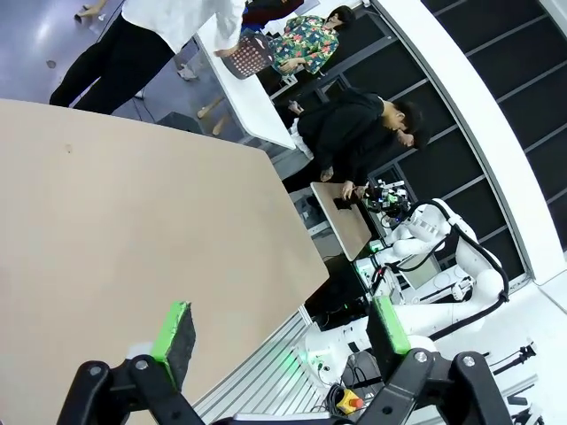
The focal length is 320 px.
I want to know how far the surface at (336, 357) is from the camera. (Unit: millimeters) 1043
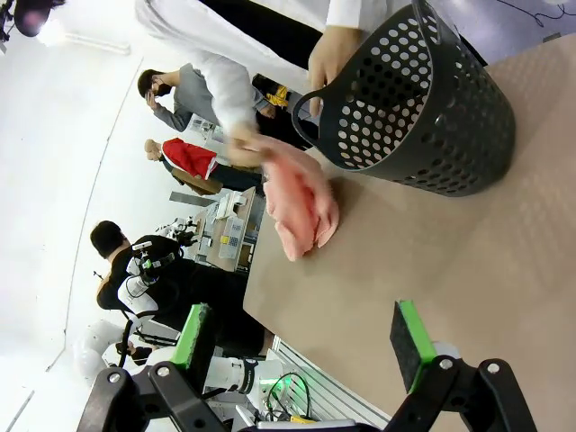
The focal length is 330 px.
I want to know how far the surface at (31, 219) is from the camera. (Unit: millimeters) 2830
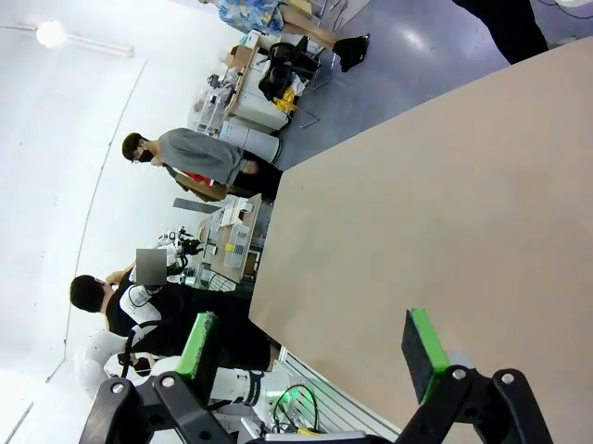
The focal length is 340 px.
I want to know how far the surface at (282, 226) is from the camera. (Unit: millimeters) 1174
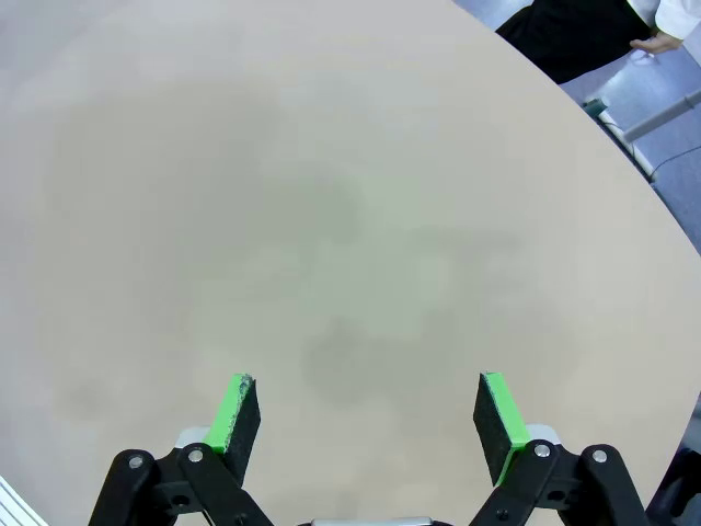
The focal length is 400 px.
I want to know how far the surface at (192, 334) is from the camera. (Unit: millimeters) 241
